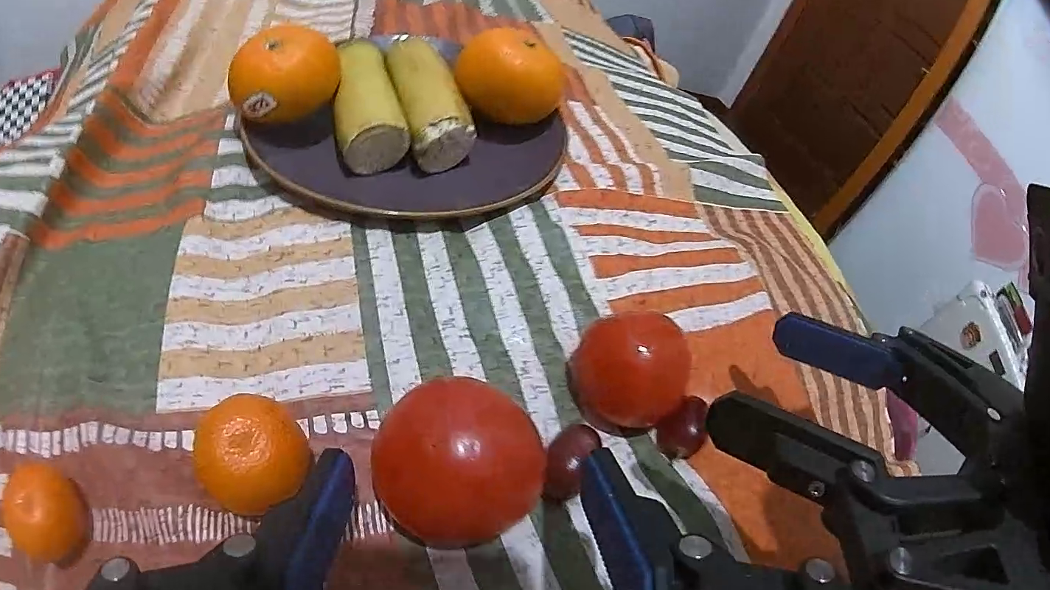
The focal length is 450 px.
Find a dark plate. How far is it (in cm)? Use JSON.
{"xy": [511, 163], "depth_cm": 24.2}
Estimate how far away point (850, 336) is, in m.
0.13
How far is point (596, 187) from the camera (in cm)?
23.8
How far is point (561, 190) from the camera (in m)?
0.23
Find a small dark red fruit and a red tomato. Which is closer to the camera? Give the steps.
Small dark red fruit: at (576, 443), depth ≈ 14.5 cm
Red tomato: at (458, 459), depth ≈ 10.7 cm
Compare the depths: 10.7 < 14.5
Answer: red tomato
